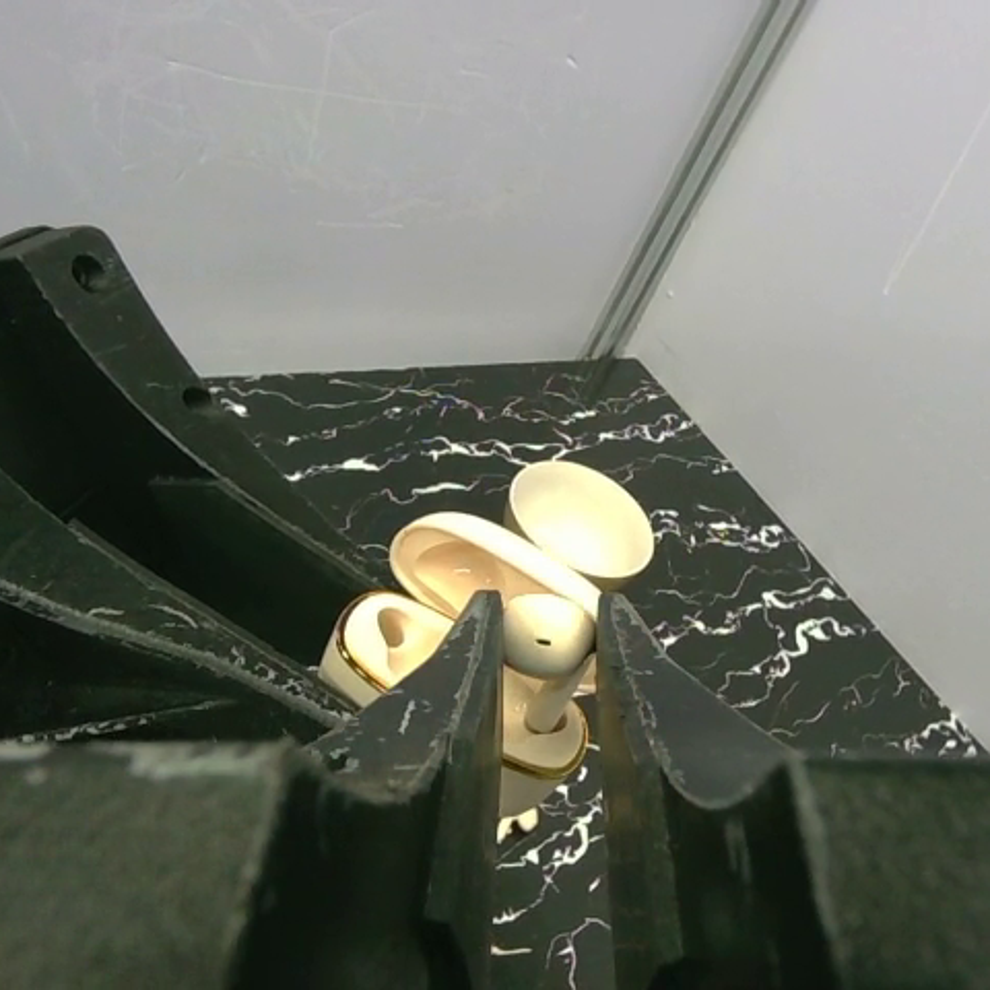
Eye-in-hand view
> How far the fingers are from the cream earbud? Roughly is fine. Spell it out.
ten millimetres
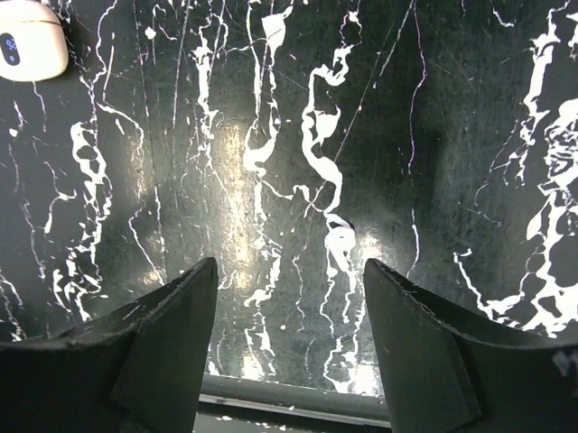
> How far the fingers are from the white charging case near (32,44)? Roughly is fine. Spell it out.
two hundred fifteen millimetres
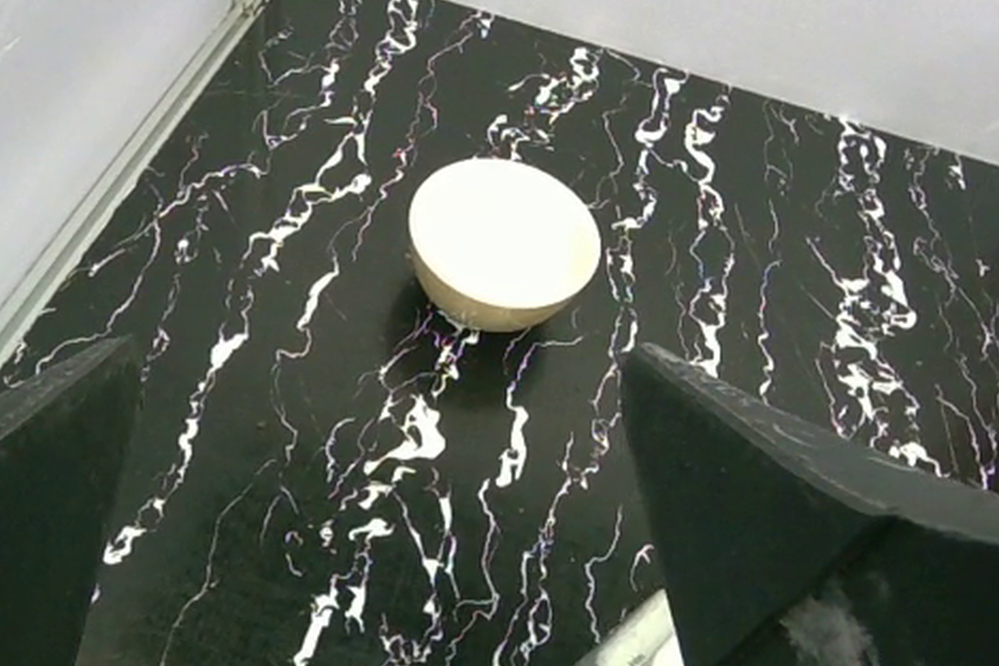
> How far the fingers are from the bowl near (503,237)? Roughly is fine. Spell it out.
three hundred eighty-four millimetres
